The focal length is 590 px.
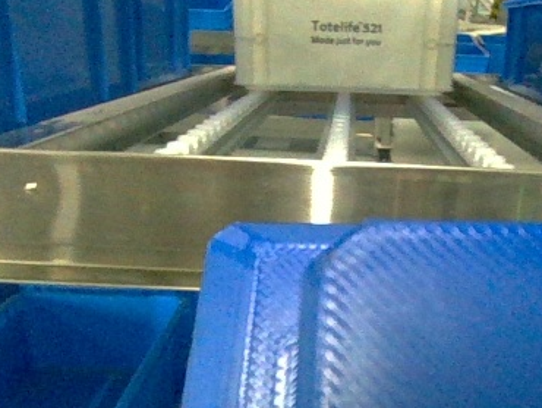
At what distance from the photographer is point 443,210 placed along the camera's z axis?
39.6 cm

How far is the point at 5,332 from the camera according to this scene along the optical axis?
105.3 cm

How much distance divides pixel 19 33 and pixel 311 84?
1.831ft

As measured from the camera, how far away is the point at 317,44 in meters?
1.022

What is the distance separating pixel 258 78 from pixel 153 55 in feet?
0.585

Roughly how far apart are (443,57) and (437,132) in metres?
0.305

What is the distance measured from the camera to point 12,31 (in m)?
0.544

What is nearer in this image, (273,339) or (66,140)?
(273,339)

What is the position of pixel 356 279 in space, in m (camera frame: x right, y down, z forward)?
(0.010, 0.009, 0.070)

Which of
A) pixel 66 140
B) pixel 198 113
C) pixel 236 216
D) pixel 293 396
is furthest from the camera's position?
pixel 198 113

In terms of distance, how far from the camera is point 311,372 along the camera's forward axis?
0.213ft

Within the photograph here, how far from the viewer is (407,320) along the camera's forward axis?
0.219ft

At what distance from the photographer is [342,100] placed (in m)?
0.976

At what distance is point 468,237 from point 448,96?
107.8 centimetres

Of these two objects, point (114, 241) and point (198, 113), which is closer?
point (114, 241)

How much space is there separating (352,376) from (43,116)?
0.603m

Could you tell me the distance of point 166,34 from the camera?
3.693ft

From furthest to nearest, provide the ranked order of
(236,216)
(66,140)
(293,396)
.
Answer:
(66,140) > (236,216) > (293,396)

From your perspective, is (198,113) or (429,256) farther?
(198,113)

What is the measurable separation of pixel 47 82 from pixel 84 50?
11.2 cm

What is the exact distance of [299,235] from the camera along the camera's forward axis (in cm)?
7.7

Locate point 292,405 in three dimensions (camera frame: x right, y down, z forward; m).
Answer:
(0.002, 0.022, 0.064)

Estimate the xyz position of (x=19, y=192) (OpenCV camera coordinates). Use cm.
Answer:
(-16.9, -0.6, 42.9)
